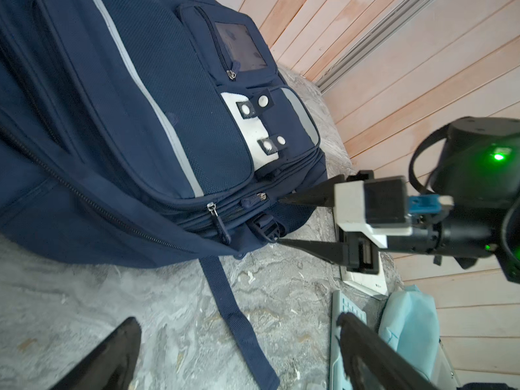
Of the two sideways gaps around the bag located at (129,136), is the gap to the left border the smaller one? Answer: yes
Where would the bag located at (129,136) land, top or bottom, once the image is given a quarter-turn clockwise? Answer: top
